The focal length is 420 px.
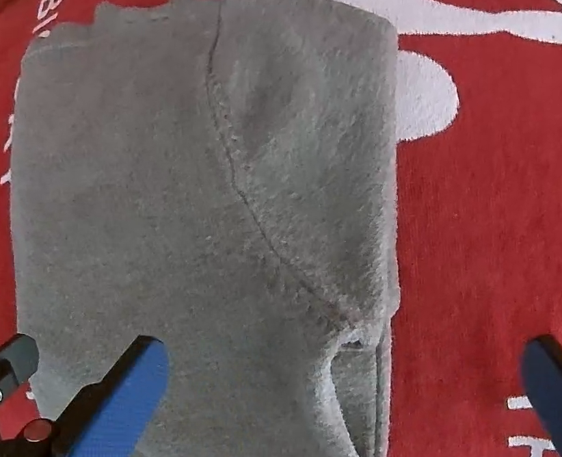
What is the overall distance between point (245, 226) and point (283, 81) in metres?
0.07

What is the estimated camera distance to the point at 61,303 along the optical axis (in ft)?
0.70

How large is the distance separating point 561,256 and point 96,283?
25.6cm

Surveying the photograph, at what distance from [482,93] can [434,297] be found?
12.3cm

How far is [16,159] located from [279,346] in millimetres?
222

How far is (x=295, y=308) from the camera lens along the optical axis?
185 mm

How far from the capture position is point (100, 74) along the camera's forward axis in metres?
0.24

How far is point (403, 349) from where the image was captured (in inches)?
8.49

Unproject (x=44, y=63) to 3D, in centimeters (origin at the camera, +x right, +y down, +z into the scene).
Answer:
(-18.0, -11.8, 26.0)

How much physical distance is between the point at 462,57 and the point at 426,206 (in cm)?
9.8

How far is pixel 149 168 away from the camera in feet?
0.69

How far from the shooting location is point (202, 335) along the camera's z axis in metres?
0.20

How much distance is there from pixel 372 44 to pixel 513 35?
10.5cm

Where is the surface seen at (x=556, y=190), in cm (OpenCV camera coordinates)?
(15.6, -2.1, 20.2)

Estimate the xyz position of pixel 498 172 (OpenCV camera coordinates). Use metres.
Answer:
(0.120, -0.032, 0.212)

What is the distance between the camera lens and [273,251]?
193 millimetres

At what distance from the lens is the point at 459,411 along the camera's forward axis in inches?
8.10

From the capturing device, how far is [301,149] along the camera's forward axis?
195 mm
